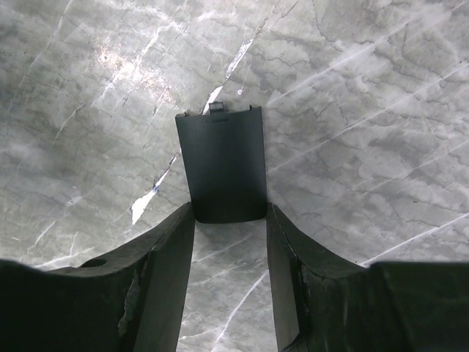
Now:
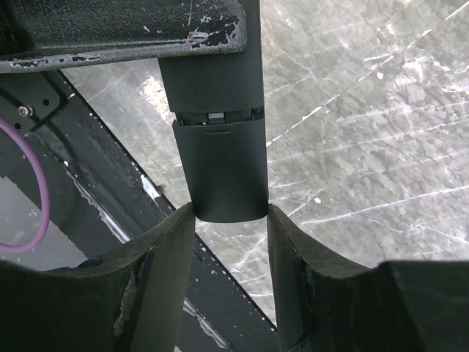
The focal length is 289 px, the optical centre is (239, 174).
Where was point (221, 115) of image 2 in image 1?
moved
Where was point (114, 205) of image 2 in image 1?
out of view
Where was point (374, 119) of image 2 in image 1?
[354, 70]
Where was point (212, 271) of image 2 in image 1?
out of view
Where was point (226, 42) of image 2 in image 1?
moved
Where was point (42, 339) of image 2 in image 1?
on the gripper
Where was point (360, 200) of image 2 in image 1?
[376, 237]
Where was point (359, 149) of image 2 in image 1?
[341, 147]
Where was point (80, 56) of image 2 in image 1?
moved
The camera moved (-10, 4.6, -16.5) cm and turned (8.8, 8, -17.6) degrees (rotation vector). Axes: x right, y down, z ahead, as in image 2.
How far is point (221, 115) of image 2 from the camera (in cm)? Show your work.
Same point in image 1: it moved, so can't triangulate
Depth by eye ~ 11.8 cm
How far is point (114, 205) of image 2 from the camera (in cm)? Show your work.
Same point in image 1: out of view, so can't triangulate
Depth by eye ~ 31.9 cm
